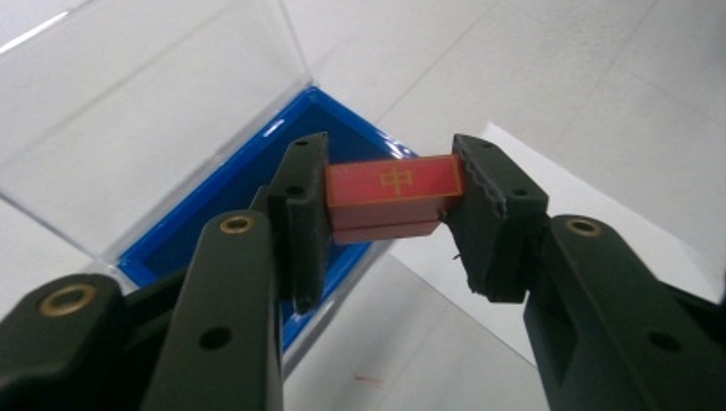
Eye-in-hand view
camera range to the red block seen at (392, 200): 9.8 cm.
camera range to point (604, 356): 5.5 cm.
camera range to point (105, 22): 24.1 cm.
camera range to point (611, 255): 7.0 cm.
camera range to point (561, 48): 26.6 cm.
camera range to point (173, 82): 22.7 cm.
